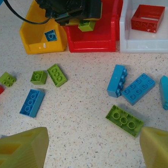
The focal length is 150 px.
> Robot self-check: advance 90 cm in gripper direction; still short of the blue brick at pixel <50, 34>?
No
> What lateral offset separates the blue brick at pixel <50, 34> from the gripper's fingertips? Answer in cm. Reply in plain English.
Laterally, the blue brick at pixel <50, 34> lies away from the gripper tips by 12.6 cm to the left.
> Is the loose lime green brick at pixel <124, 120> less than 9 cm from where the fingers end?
No
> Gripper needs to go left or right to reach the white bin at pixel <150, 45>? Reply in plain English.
The lateral correction needed for the white bin at pixel <150, 45> is to the right.
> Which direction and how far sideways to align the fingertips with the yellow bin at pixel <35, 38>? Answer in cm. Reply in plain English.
The TCP must translate sideways to align with the yellow bin at pixel <35, 38>, by 17.6 cm to the left.
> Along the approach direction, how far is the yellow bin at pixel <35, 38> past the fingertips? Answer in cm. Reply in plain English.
Only counting the approach direction, the yellow bin at pixel <35, 38> is forward of the fingertip plane by 38.8 cm.
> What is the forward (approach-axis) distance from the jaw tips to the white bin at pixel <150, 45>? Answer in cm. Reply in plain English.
Depth-wise, along the approach, the white bin at pixel <150, 45> lies in front of the fingers by 24.2 cm.
